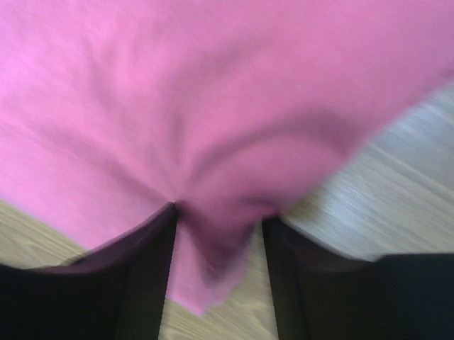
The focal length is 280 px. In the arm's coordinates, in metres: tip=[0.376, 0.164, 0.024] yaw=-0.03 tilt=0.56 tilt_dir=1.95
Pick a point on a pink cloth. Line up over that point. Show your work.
Pink cloth: at (216, 106)
Where the gripper would land: (217, 208)
Gap right in the image ≈ 0.003 m
Gap up in the image ≈ 0.054 m
Image right, in the arm's axes = (cos(yaw), sin(yaw)) = (cos(-0.03), sin(-0.03)) = (1.000, -0.030)
Image up, in the arm's axes = (-sin(yaw), cos(yaw)) = (0.030, 1.000)
Move = gap right × image right + gap up × image up = 0.003 × (1.000, -0.030) + 0.054 × (0.030, 1.000) = (0.005, 0.054) m
Goal = tip + move = (0.376, 0.164) + (0.005, 0.054) = (0.381, 0.218) m
Length of the move = √(0.005² + 0.054²) = 0.054 m
Lined up already (within 0.02 m)? 0.054 ≥ 0.02, so no
